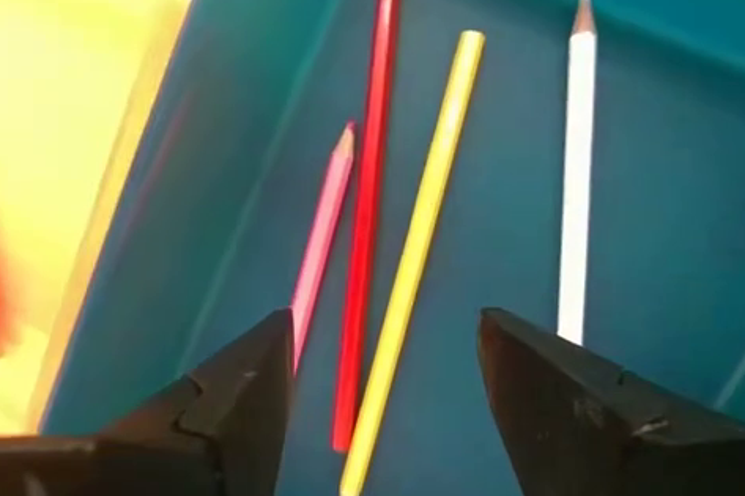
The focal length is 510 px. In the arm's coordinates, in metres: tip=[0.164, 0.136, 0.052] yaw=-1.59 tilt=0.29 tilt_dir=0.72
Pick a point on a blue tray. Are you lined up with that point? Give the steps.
Blue tray: at (714, 189)
Where the gripper would land: (405, 269)
Gap right in the image ≈ 0.091 m
Gap up in the image ≈ 0.028 m
Image right, in the arm's axes = (cos(yaw), sin(yaw)) = (cos(-1.59), sin(-1.59)) = (-0.019, -1.000)
Image up, in the arm's axes = (-sin(yaw), cos(yaw)) = (1.000, -0.019)
Move = gap right × image right + gap up × image up = 0.091 × (-0.019, -1.000) + 0.028 × (1.000, -0.019) = (0.026, -0.092) m
Target = tip + move = (0.164, 0.136) + (0.026, -0.092) = (0.190, 0.044) m
Distance to move = √(0.026² + (-0.092)²) = 0.096 m
Lined up (within 0.02 m)? 0.096 ≥ 0.02, so no
